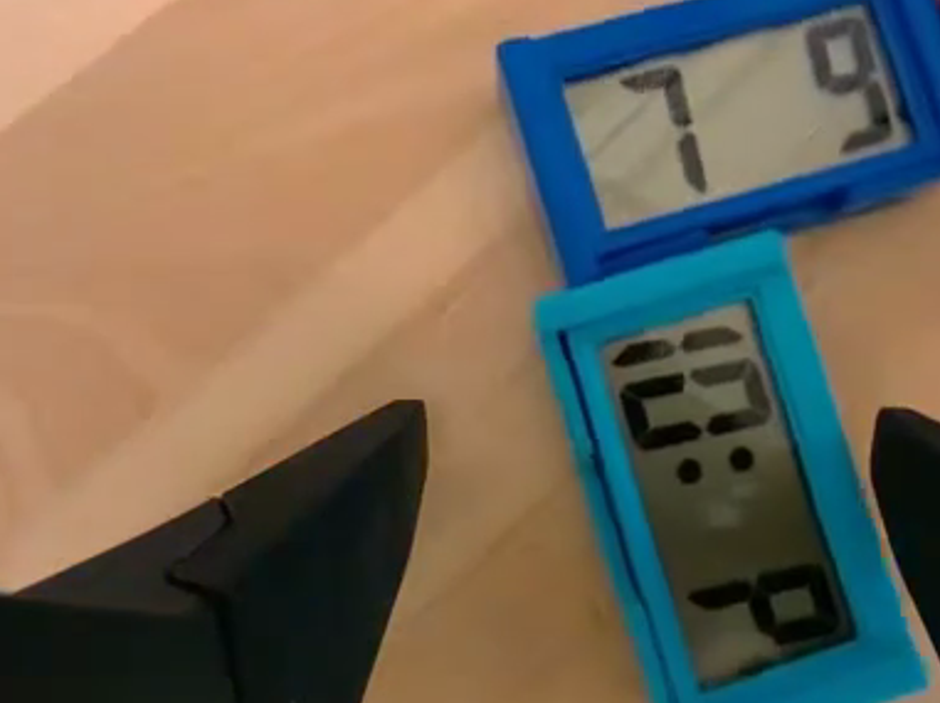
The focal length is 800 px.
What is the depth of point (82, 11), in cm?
11.9
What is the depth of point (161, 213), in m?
0.116
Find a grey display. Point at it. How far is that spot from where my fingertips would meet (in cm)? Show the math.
Where the fingertips would meet: at (646, 439), depth ≈ 11.0 cm
Grey display: at (738, 536), depth ≈ 10.3 cm
Ahead = object depth − fingertip depth = 10.3 − 11.0 = -0.7 cm
Right of the fingertips ≈ 1.1 cm
Down from the fingertips ≈ 1.2 cm
Straight-line distance = √(ahead² + right² + down²) = √((-0.7)² + 1.1² + 1.2²) = 1.8 cm
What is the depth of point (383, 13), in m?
0.122
